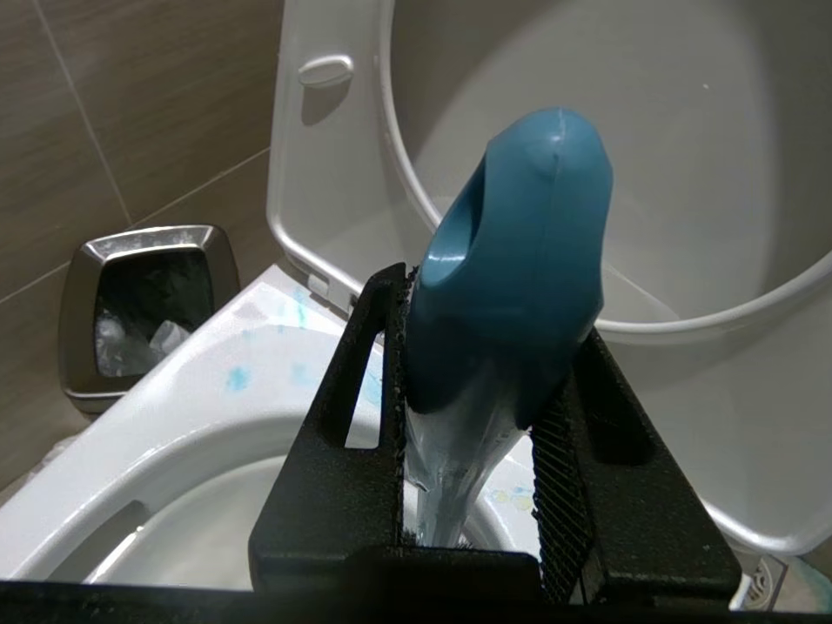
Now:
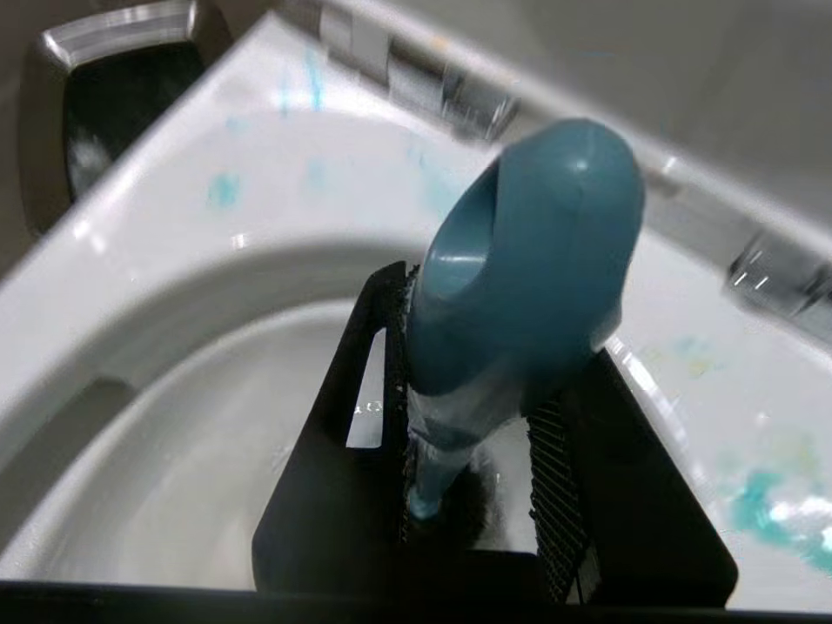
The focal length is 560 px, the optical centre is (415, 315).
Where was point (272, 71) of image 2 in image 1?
[274, 302]
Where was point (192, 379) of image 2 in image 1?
[192, 507]
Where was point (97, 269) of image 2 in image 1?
[148, 425]
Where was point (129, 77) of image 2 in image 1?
[148, 271]
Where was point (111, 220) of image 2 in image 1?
[161, 394]
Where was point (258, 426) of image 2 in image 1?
[231, 549]
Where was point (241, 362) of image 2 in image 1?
[228, 496]
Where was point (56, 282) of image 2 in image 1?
[119, 432]
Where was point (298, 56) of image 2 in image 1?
[291, 294]
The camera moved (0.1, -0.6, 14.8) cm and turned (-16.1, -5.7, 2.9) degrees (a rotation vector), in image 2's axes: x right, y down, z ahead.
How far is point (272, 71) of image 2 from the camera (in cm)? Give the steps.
Match in image 1: (274, 302)
Lens distortion: small
Without the rotation = (274, 302) rotated by (16.1, 5.7, -2.9) degrees = (323, 147)
Disparity in y = 147 - 71 = 76 px
Pixels from centre = 147 - 315 = -168 px
Depth = (focal length * move down - pixels from centre * move ahead) / disparity = (560 * (-0.6) - (-168) * 14.8) / 76 = (-336 - (-2486.4)) / 76 = 2150.4 / 76 = 28.3 cm
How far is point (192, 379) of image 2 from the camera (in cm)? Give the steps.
Match in image 1: (192, 507)
Lens distortion: small
Without the rotation = (192, 507) rotated by (16.1, 5.7, -2.9) degrees = (270, 348)
Disparity in x = 270 - 192 = 78 px
Pixels from centre = 270 - 415 = -145 px
Depth = (focal length * move right - pixels from centre * move ahead) / disparity = (560 * 0.1 - (-145) * 14.8) / 78 = (56 - (-2146)) / 78 = 2202 / 78 = 28.2 cm
